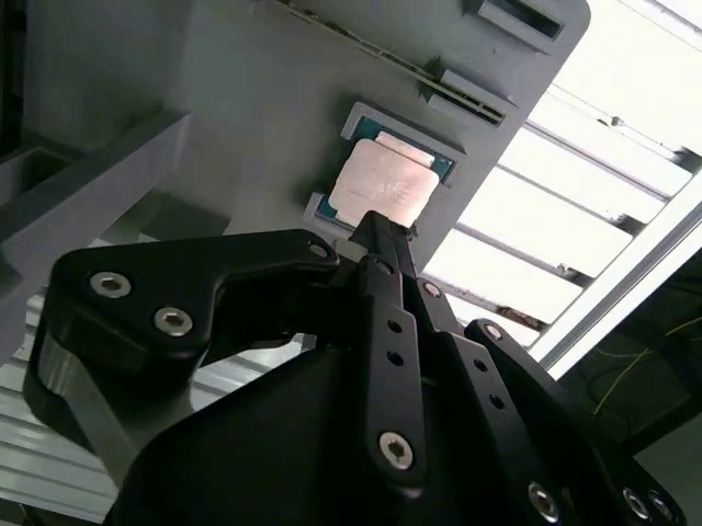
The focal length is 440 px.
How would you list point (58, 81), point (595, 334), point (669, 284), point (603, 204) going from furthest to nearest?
point (669, 284)
point (595, 334)
point (603, 204)
point (58, 81)

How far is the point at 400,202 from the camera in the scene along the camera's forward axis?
0.208 meters

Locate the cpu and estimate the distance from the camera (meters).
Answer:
(383,182), 0.203 meters

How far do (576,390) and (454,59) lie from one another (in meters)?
1.548

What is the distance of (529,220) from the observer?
9.23 inches

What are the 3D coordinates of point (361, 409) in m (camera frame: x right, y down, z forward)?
(0.002, 0.023, 0.067)

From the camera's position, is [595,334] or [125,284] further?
[595,334]

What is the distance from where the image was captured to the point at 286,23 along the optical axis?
183mm

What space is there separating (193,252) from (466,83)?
132mm

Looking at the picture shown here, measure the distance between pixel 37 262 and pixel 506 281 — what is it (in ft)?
0.741

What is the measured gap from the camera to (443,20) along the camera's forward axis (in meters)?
0.179

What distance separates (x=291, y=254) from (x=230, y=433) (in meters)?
0.051

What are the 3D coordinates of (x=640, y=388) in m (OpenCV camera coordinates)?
(0.965, 0.425, 1.425)

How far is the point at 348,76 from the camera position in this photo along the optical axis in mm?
193

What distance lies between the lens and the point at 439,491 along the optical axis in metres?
0.067

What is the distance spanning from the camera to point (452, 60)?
18.6cm

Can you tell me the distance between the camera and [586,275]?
25.3 cm

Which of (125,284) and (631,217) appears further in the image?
(631,217)
